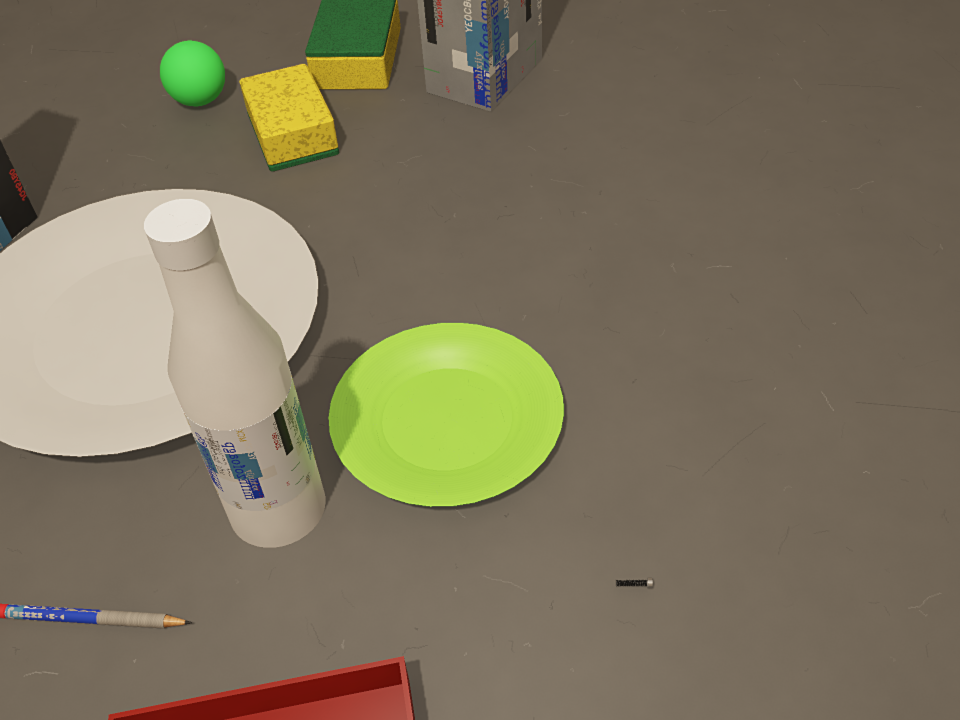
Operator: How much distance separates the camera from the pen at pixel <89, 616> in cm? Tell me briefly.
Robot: 57.5cm or so.
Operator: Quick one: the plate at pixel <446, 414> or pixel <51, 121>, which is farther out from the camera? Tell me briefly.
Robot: I think pixel <51, 121>.
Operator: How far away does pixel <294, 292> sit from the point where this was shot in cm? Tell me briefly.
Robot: About 73.1cm.
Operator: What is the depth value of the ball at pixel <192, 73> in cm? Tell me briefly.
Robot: The ball at pixel <192, 73> sits about 88.3cm away.
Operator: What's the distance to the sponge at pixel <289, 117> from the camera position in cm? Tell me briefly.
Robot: Approximately 84.3cm.
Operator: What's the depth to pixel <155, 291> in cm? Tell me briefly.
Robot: About 75.7cm from the camera.
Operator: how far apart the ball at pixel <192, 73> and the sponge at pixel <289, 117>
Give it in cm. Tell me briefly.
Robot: About 11.2cm.
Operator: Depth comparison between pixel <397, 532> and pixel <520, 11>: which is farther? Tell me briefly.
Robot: My answer is pixel <520, 11>.
